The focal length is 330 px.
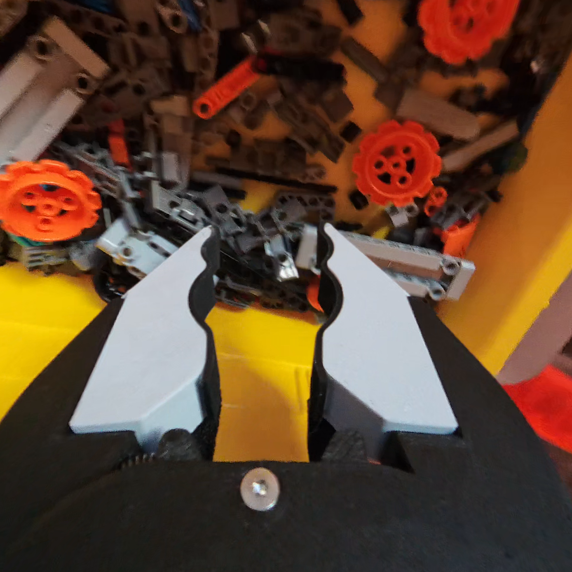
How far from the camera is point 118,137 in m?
0.144

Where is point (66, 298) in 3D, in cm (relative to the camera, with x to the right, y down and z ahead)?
(-11.6, 0.5, 17.0)

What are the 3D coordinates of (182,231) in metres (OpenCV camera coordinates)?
(-0.053, -0.029, 0.164)

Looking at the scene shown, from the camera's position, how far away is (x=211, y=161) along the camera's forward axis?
158mm

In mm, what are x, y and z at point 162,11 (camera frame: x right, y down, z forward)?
(-49, -108, 117)

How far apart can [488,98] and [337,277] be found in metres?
0.131

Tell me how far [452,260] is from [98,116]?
178mm

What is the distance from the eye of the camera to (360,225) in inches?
7.19

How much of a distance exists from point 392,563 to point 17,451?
0.207 ft

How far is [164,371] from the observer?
0.073 m

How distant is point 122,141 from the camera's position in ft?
0.473

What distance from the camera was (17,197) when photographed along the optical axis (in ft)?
0.424

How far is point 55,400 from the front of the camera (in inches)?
2.63

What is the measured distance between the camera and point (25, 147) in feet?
0.418

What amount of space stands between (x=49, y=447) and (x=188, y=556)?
33 mm

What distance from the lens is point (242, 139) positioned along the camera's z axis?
157 mm

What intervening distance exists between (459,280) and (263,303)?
0.105 m
